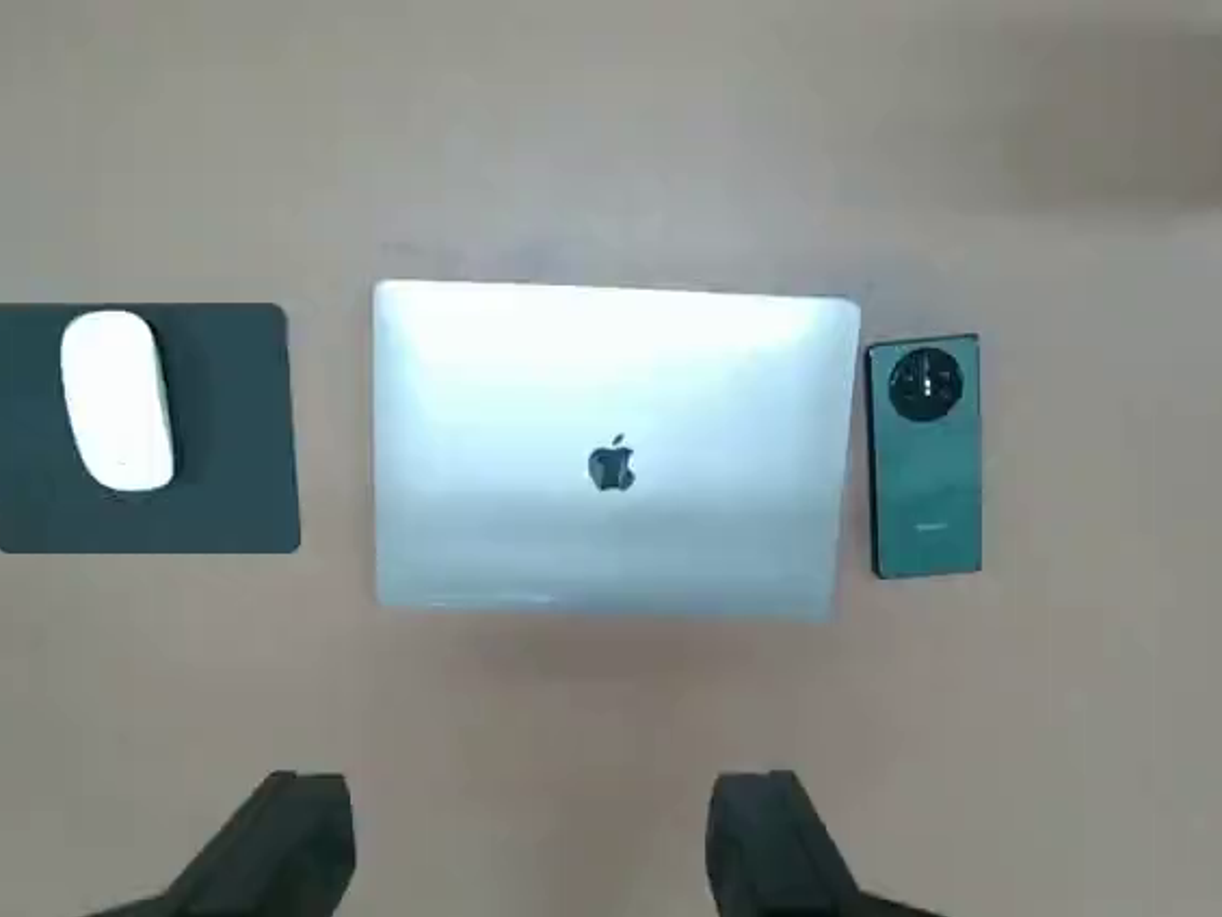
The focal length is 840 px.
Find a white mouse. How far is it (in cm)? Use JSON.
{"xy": [111, 366], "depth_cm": 51.5}
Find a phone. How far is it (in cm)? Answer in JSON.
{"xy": [922, 379], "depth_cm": 53.5}
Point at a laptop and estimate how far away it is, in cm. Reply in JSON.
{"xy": [623, 453], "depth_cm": 54.3}
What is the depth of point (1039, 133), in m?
0.514
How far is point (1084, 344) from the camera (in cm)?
53.9
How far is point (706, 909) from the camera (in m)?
0.618
